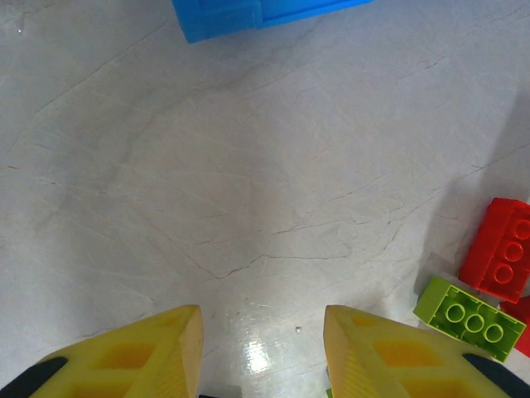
If I crop the image to keep only what lies left of the gripper, will the green lego at pixel [468, 308] still be in the crop? no
Which side of the red lego at pixel [501, 249] would you tap to send it away from the middle of the picture, right or left? left
Suppose you stand behind the camera facing the same way. Which shoulder, left or right, is the red lego at pixel [501, 249] farther from? left
